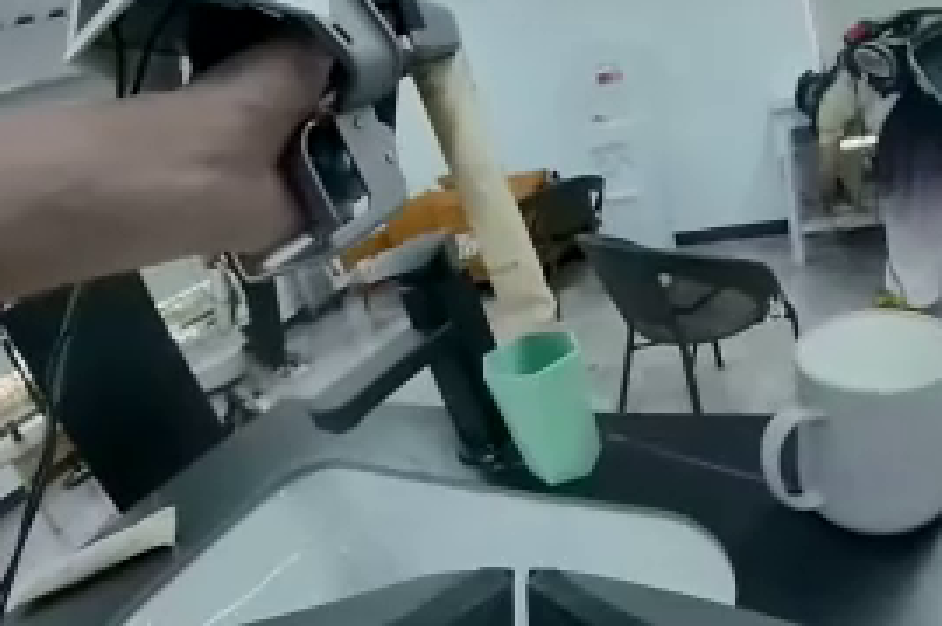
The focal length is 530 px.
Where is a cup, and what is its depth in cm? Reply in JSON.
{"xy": [544, 407], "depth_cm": 33.2}
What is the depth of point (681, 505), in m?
0.311
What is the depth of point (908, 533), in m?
0.231
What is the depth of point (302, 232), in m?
0.201
